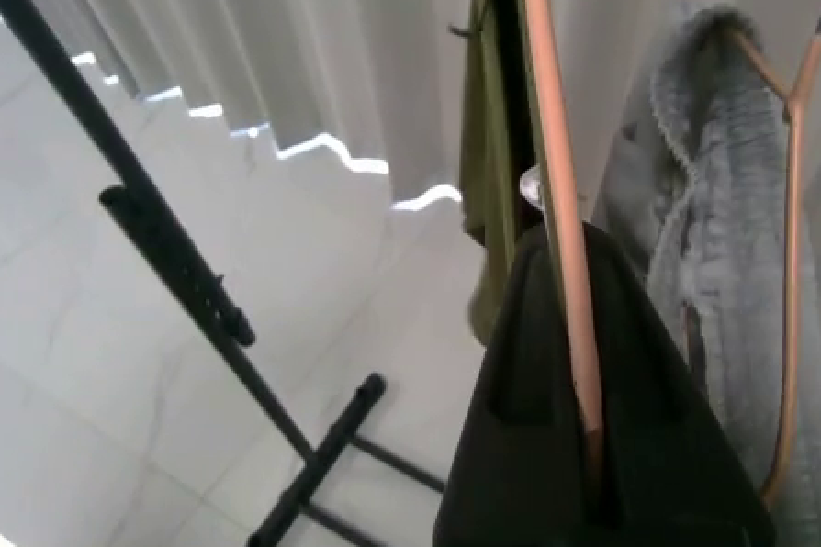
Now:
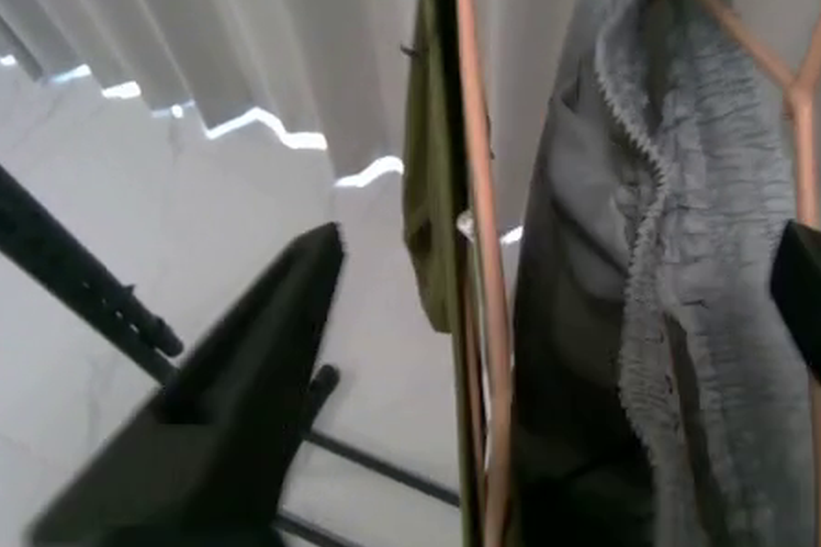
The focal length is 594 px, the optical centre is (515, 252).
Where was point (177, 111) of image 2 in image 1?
[253, 132]
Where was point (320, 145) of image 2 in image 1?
[382, 170]
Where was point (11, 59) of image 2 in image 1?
[115, 79]
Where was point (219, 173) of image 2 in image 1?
[287, 191]
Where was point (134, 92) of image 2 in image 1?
[217, 113]
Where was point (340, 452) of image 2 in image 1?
[383, 458]
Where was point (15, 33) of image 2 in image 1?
[121, 56]
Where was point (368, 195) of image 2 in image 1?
[422, 218]
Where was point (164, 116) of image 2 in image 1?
[241, 136]
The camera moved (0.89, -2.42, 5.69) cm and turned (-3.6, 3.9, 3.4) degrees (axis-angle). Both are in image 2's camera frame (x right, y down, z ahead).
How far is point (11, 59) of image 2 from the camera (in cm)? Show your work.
Same point in image 1: (115, 79)
Lens distortion: too large to triangulate
Depth by eye ≈ 159.3 cm
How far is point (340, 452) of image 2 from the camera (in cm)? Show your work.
Same point in image 1: (383, 458)
Lens distortion: small
With the camera's turn undone = (383, 458) rotated by (3.6, -3.9, -3.4) degrees = (354, 429)
Parallax in y = 429 - 452 = -23 px
Pixels from centre = 429 - 252 = 177 px
Depth = (focal length · move down - pixels from centre · move ahead) / parallax = (594 · (-2.42) - 177 · 5.69) / (-23) = (-1437.48 - 1007.13) / (-23) = -2444.61 / (-23) = 106.3 cm
